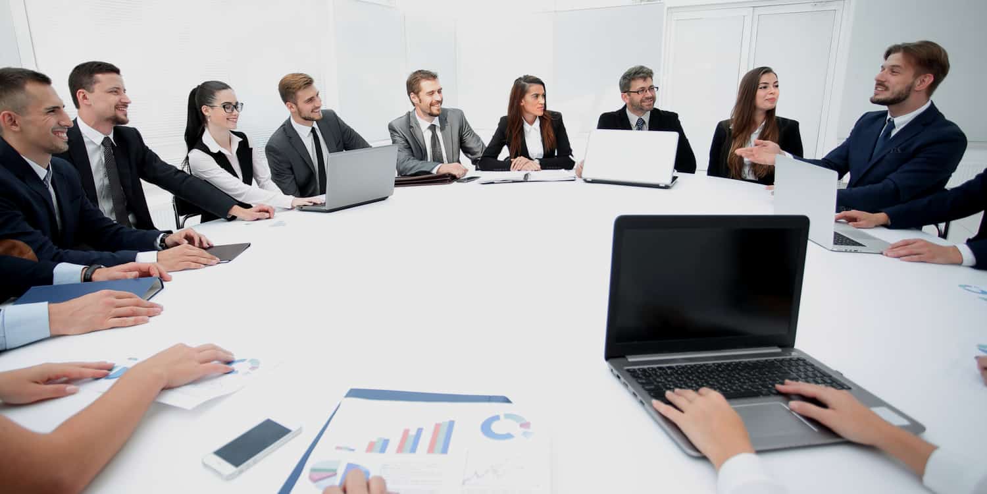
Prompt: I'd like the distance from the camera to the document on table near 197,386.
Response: Around 882 mm.

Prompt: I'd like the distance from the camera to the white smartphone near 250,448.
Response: Around 763 mm.

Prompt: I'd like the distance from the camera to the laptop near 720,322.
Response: Around 914 mm.

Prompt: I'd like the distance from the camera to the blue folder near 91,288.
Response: Around 1208 mm.

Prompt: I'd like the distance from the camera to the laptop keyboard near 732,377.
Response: Around 851 mm.

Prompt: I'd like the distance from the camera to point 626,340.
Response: Around 902 mm.

